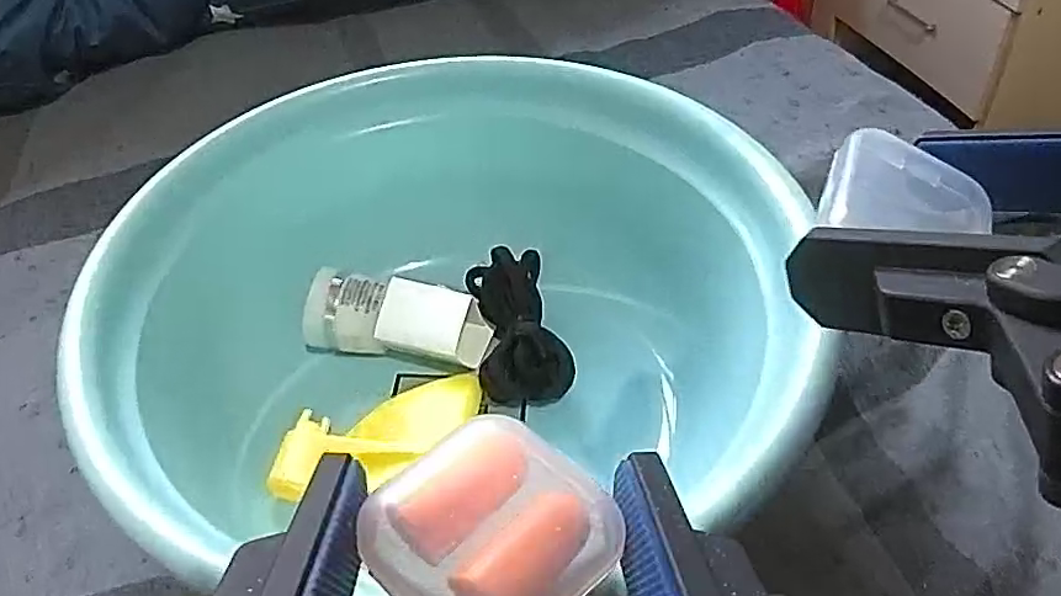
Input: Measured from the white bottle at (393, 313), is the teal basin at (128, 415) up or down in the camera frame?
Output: Down.
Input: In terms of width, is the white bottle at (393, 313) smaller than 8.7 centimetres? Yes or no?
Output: Yes.
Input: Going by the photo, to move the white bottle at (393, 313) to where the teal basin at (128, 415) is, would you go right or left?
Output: Left.
